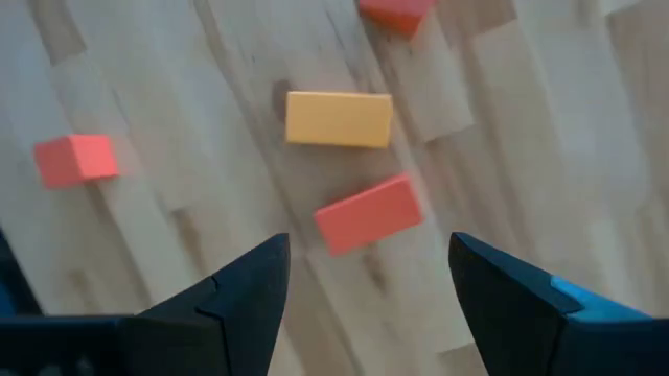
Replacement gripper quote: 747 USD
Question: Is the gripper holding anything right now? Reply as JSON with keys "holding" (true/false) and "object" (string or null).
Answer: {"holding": false, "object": null}

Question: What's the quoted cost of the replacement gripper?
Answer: The replacement gripper is quoted at 747 USD.

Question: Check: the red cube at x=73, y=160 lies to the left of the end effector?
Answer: Yes

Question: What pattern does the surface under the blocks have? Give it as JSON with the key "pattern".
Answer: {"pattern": "wood grain planks"}

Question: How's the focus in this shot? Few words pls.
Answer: Soft and a bit blurry

